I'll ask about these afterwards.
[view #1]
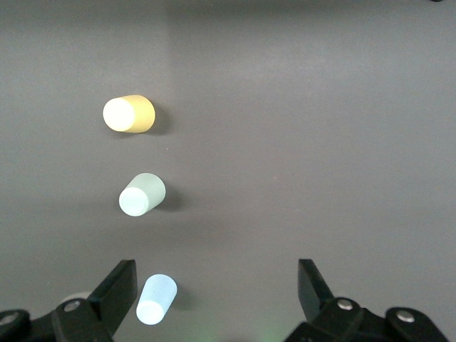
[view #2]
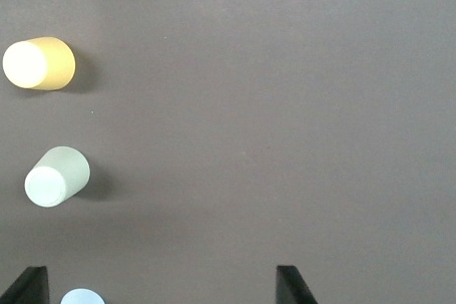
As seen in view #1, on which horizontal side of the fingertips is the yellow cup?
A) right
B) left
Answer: B
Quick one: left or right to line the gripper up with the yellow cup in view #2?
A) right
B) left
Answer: B
